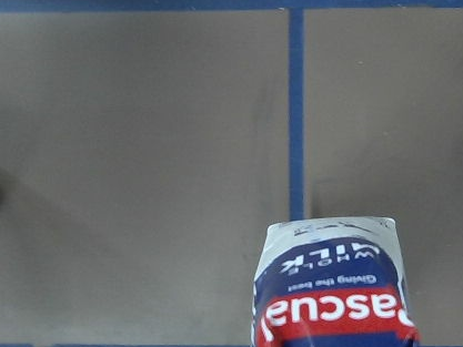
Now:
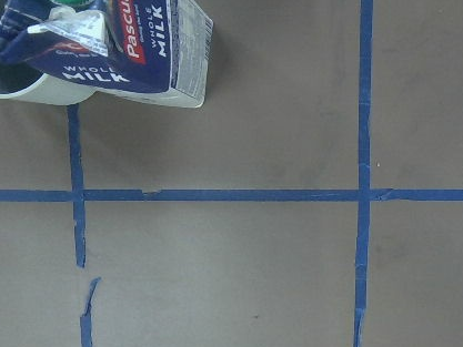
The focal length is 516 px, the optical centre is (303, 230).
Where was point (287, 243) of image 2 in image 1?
out of view
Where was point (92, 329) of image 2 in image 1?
out of view
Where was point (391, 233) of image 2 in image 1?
out of view
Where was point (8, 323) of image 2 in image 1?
out of view
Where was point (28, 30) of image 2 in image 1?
out of view
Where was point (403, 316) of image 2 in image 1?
out of view
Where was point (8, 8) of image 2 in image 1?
out of view
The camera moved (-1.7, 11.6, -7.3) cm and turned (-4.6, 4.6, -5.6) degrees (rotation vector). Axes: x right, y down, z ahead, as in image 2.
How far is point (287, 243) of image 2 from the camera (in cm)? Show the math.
Match in image 1: out of view, so can't triangulate
Depth by eye: about 44.1 cm
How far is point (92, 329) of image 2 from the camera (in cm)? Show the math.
Match in image 1: out of view, so can't triangulate
Depth by eye: about 45.2 cm
